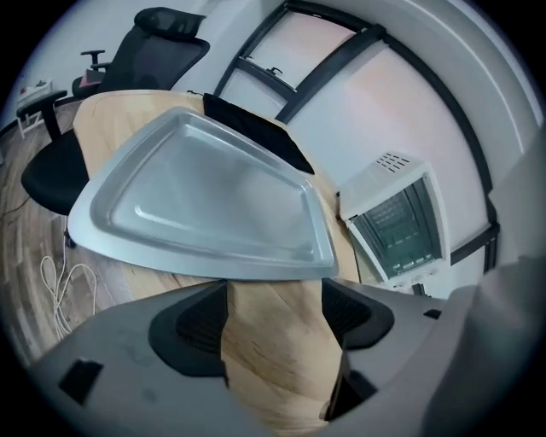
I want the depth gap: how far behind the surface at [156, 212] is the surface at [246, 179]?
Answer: 0.051 meters
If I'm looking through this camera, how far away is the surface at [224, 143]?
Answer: 0.193 meters
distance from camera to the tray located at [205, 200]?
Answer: 0.132 meters
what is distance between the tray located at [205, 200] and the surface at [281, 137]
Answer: 0.371 meters
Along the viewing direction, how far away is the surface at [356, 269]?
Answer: 0.276 meters
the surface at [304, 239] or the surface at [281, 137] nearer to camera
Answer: the surface at [304, 239]
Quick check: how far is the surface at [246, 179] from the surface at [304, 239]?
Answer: 0.129 meters
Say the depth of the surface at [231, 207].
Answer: 0.152 meters
